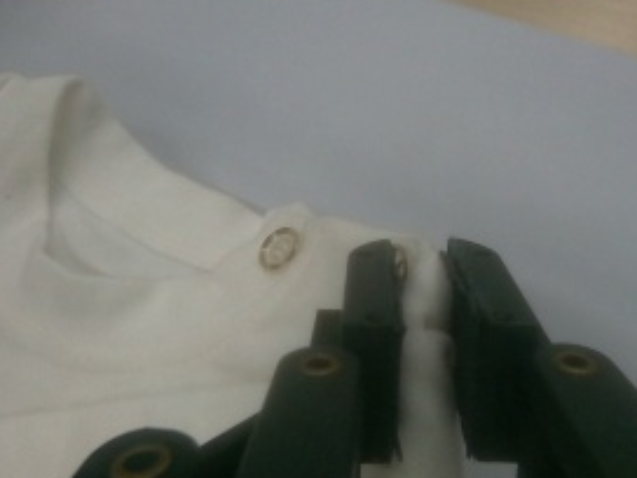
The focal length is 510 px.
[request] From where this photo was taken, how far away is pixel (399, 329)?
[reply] 0.076 m
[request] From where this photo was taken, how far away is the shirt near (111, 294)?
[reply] 0.141 m
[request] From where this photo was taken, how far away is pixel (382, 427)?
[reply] 0.074 m
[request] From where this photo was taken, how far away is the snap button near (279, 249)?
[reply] 0.134 m
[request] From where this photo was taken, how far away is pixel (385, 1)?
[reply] 0.256 m
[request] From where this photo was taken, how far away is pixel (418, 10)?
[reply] 0.248 m
